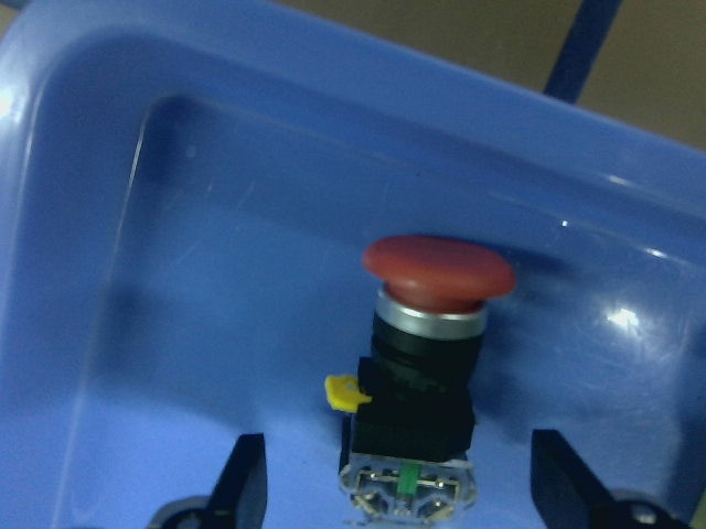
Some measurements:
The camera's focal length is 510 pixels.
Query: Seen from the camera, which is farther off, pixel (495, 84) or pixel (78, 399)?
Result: pixel (78, 399)
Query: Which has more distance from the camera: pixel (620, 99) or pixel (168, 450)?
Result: pixel (168, 450)
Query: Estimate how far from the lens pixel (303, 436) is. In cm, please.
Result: 16.6
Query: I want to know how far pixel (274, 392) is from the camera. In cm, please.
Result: 16.3
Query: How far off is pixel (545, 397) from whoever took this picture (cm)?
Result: 16.3
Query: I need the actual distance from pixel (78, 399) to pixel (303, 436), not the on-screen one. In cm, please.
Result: 7.2
